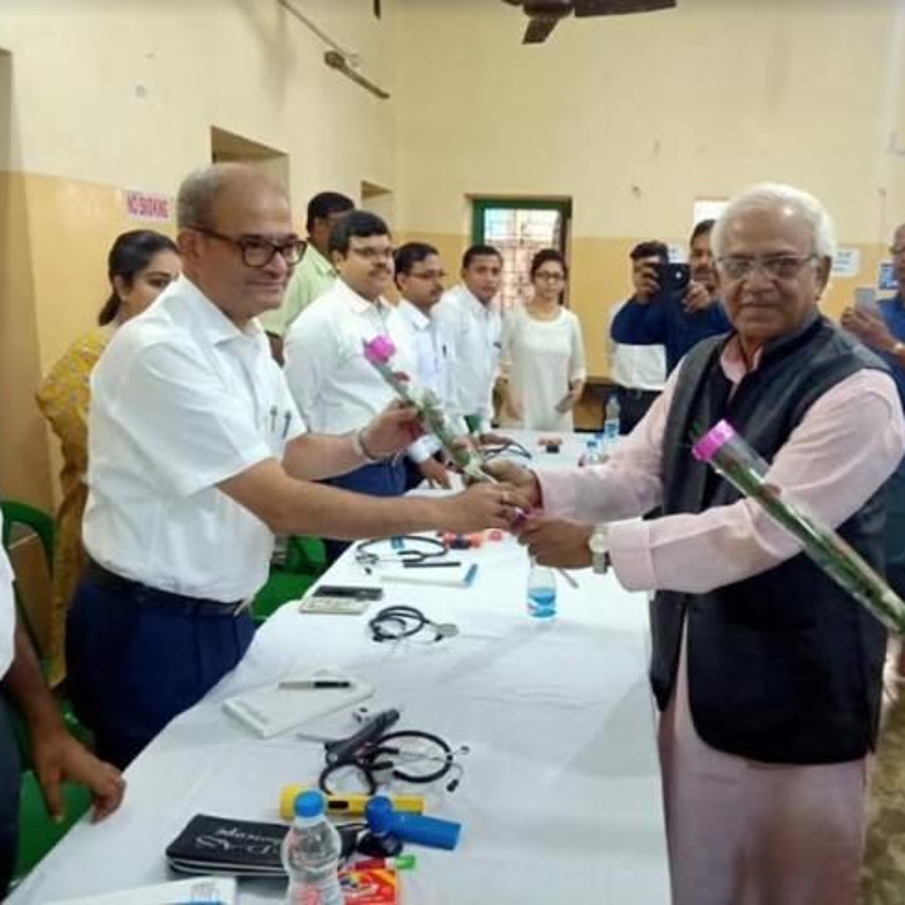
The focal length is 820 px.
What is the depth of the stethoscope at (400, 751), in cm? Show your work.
Opposite edges: (323, 750), (466, 750)
Actual size across the view ≈ 22.5 cm
Apparent size = 466 − 323 = 143 px
Depth = focal length × actual size / apparent size = 820 × 22.5 / 143 = 129.0 cm
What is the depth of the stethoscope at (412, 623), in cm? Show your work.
Opposite edges: (368, 627), (456, 626)
Actual size across the view ≈ 19.4 cm
Apparent size = √((456 − 368)² + (627 − 626)²) = 88 px
Depth = focal length × actual size / apparent size = 820 × 19.4 / 88 = 180.8 cm
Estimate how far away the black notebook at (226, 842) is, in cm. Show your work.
Opposite edges: (165, 849), (282, 857)
Actual size across the view ≈ 15.0 cm
Apparent size = √((282 − 165)² + (857 − 849)²) = 117 px
Depth = focal length × actual size / apparent size = 820 × 15.0 / 117 = 105.1 cm
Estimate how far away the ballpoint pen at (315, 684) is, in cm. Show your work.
Opposite edges: (278, 683), (352, 683)
Actual size across the view ≈ 13.5 cm
Apparent size = 352 − 278 = 74 px
Depth = focal length × actual size / apparent size = 820 × 13.5 / 74 = 149.6 cm
